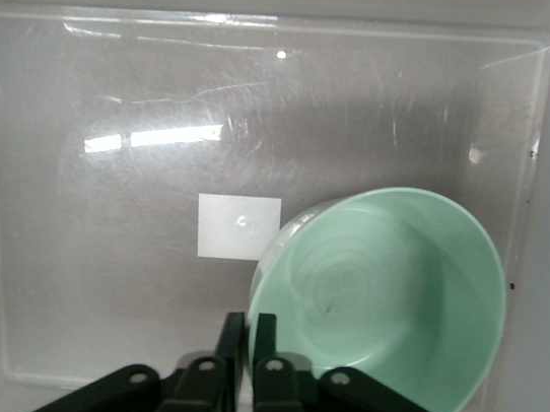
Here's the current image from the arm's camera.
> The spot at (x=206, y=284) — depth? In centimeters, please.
The camera is 22.2 centimetres from the spot at (x=206, y=284).
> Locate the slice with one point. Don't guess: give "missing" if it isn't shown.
missing
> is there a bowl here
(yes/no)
yes
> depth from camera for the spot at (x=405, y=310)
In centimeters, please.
That's 21.3 centimetres.
